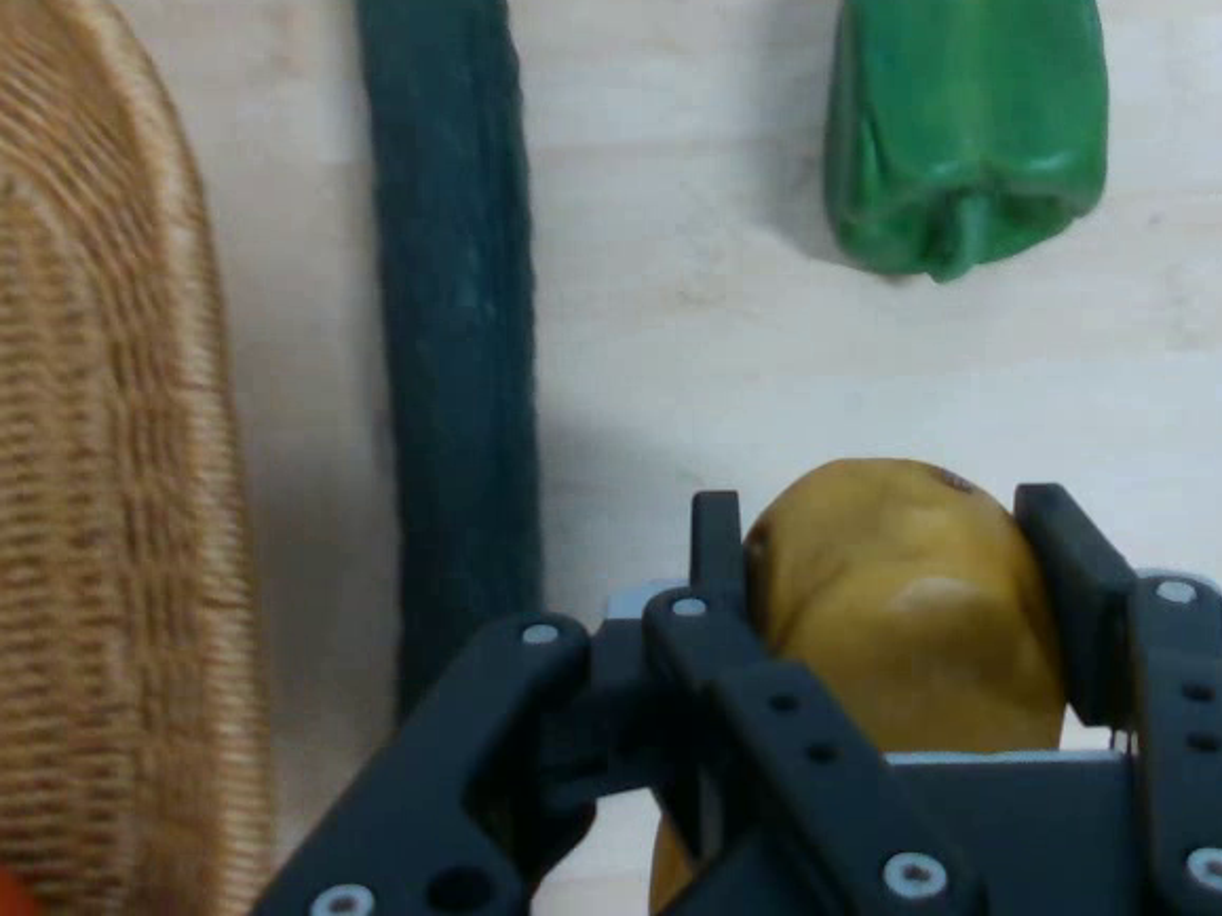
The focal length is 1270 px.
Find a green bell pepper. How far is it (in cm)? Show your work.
Location: (967, 89)
Endpoints: (830, 89), (1108, 97)
Apparent size = √((1108 - 830)² + (97 - 89)²) = 278 px
Actual size ≈ 6.4 cm
Depth = focal length · actual size / apparent size = 1270 · 6.4 / 278 = 29.2 cm
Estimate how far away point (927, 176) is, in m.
0.284
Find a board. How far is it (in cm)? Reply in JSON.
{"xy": [699, 326], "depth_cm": 33.6}
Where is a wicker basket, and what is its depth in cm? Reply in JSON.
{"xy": [106, 537], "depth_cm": 31.0}
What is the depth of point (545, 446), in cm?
32.9
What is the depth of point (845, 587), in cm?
16.2
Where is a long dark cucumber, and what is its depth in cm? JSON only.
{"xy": [448, 326], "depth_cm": 29.6}
